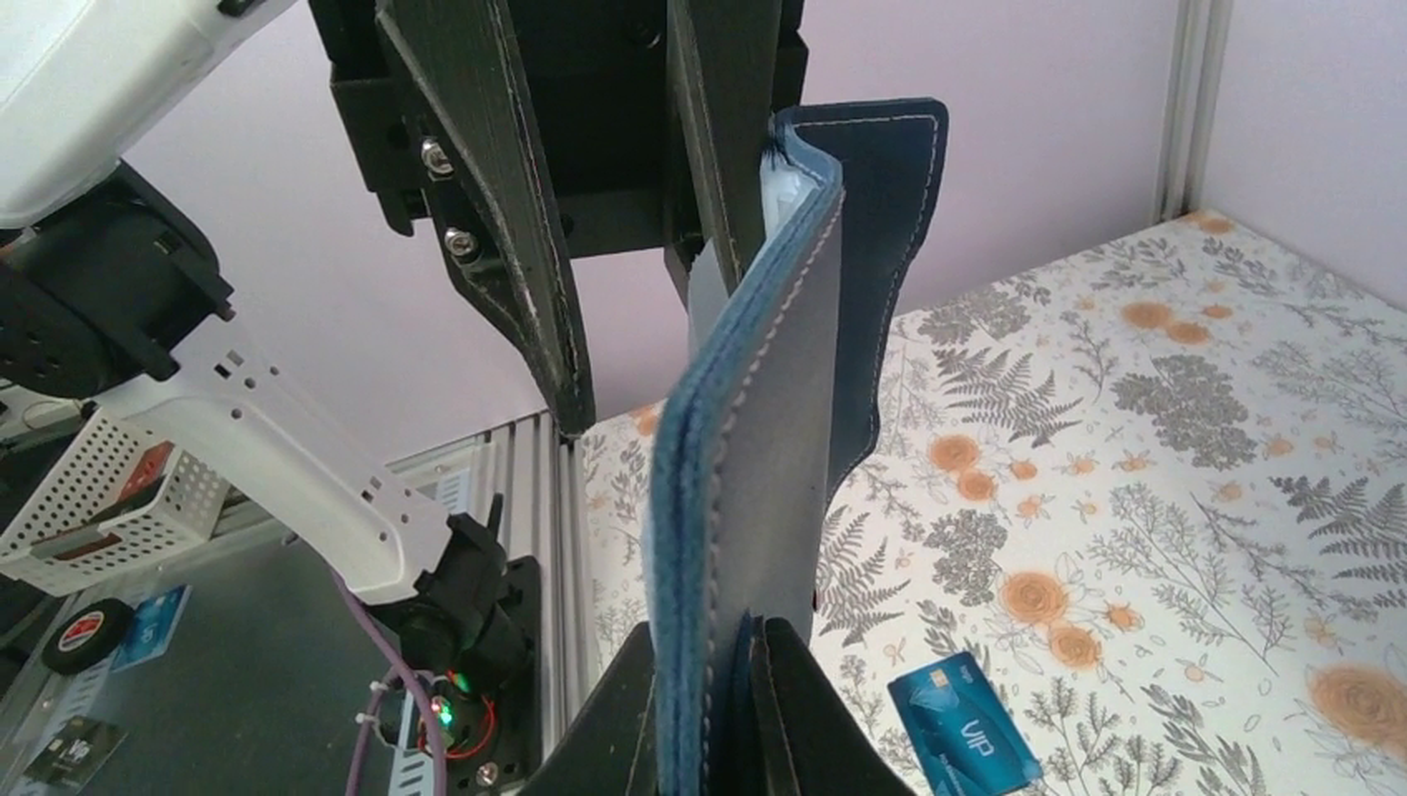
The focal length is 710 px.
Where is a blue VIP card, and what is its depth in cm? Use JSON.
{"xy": [979, 762], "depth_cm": 42.2}
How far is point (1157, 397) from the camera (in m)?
0.58
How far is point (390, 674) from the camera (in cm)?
58.3
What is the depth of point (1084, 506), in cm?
52.7
